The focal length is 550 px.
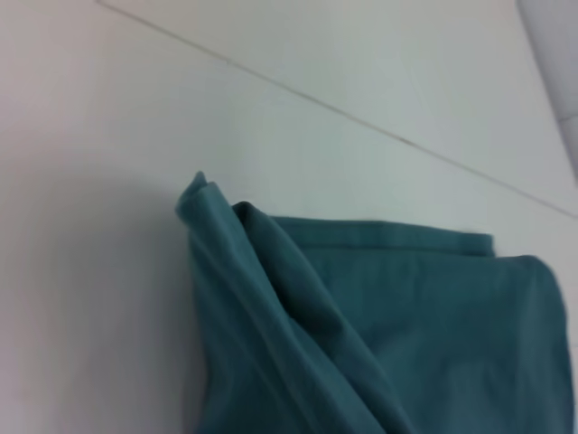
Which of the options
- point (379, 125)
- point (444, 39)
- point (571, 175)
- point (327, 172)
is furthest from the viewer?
point (571, 175)

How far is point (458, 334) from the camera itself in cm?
46.1

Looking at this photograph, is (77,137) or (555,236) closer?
(77,137)

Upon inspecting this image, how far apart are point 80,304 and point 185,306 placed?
0.188 feet

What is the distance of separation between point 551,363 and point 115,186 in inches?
18.23

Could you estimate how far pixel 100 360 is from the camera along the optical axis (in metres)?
0.26

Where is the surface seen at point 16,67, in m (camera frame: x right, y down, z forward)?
(-0.137, -0.079, 0.285)

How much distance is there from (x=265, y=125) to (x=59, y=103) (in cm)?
15.2

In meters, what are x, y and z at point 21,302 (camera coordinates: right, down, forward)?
(-0.116, 0.036, 0.245)

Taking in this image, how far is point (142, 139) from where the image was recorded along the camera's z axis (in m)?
0.32

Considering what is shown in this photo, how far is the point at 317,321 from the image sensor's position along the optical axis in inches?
12.79

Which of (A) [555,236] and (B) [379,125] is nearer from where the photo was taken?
(B) [379,125]

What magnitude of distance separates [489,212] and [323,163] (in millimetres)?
268

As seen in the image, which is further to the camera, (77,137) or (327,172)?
(327,172)

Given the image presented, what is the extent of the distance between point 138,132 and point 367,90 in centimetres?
27.2

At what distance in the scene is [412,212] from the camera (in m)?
0.50

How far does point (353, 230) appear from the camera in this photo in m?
0.42

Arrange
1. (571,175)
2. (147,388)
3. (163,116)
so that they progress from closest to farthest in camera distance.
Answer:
(147,388)
(163,116)
(571,175)

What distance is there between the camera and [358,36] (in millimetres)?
553

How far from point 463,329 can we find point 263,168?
228mm

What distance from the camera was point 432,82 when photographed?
63.7cm

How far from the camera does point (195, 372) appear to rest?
0.956ft

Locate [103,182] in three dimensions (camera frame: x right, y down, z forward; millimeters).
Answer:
(-96, -21, 295)
